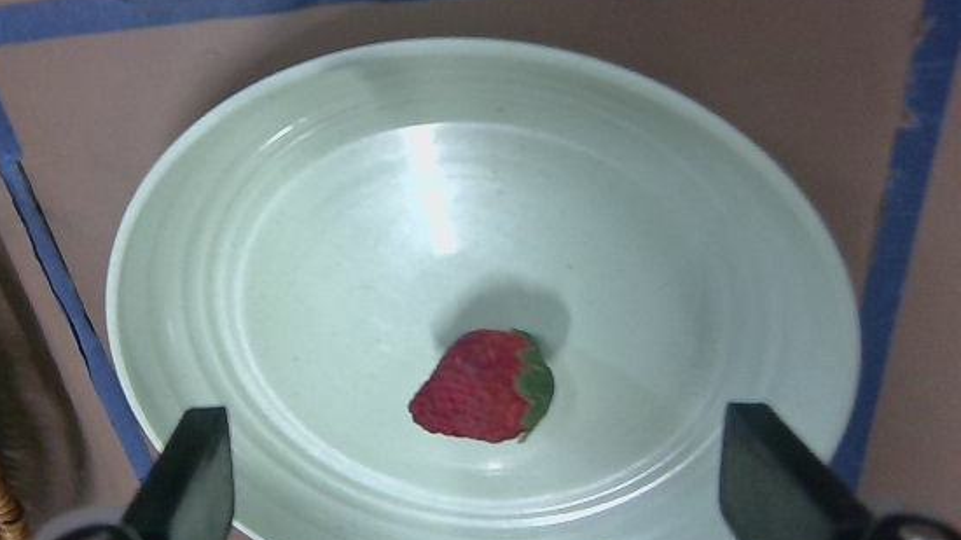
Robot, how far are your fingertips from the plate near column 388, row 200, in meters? 0.070 m, roughly.
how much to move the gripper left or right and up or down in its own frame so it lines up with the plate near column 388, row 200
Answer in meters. Go 0.020 m to the left and 0.034 m up.
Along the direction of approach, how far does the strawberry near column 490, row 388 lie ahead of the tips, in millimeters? Still 51 mm.
